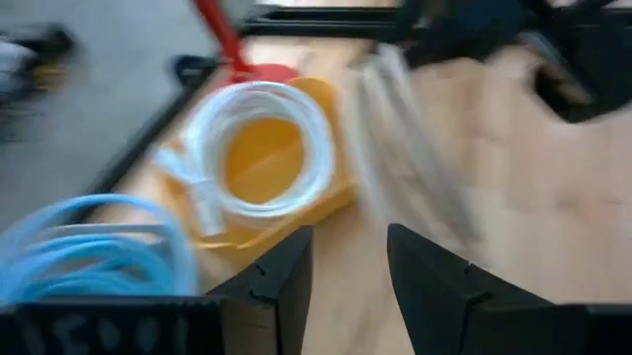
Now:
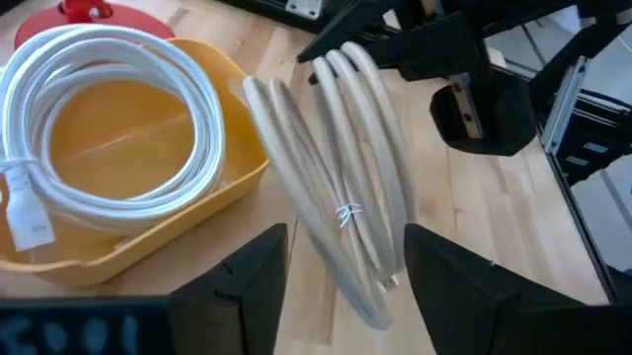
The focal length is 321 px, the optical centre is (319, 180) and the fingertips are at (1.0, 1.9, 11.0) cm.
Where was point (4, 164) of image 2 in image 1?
[197, 183]
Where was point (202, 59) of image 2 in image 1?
[316, 92]
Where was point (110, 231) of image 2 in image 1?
[253, 226]
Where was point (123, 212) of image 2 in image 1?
[261, 213]
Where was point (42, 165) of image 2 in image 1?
[219, 182]
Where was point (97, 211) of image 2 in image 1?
[245, 213]
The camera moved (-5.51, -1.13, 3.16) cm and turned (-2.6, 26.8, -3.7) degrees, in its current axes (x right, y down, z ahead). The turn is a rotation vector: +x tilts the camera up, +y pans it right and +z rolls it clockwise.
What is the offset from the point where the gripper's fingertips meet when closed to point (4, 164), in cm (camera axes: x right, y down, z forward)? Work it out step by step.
In image 1: (197, 183)
Lens distortion: small
With the camera's turn undone = (197, 183) rotated by (2.6, -26.8, 3.7) degrees = (-32, 149)
Disparity in x = -32 - 4 = -36 px
Pixels from centre = -32 - 319 = -351 px
Depth = (focal length × move right - pixels from centre × move ahead) / disparity = (321 × (-5.51) - (-351) × 3.16) / (-36) = (-1768.71 - (-1109.16)) / (-36) = -659.55 / (-36) = 18.3 cm
Right of the camera ≈ -18.2 cm
Down from the camera ≈ -0.9 cm
Offset = (right, down, depth) - fingertips = (-18.2, -0.9, 18.3) - (1.0, 1.9, 11.0) = (-19.2, -2.8, 7.3) cm
Between the fingers? no
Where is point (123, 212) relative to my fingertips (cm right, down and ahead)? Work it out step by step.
In image 1: (261, 213)
Lens distortion: small
With the camera's turn undone = (261, 213) rotated by (2.6, -26.8, 3.7) degrees = (75, 194)
Disparity in x = 75 - 123 = -48 px
Pixels from centre = 75 - 319 = -244 px
Depth = (focal length × move right - pixels from centre × move ahead) / disparity = (321 × (-5.51) - (-244) × 3.16) / (-48) = (-1768.71 - (-771.04)) / (-48) = -997.67 / (-48) = 20.8 cm
Right of the camera = (x - centre x) × depth / focal length = (123 - 319) × 20.8 / 321 = -12.7 cm
Down from the camera = (y - centre y) × depth / focal length = (212 - 180) × 20.8 / 321 = 2.1 cm
Offset = (right, down, depth) - fingertips = (-12.7, 2.1, 20.8) - (1.0, 1.9, 11.0) = (-13.7, 0.2, 9.8) cm
Between the fingers? no
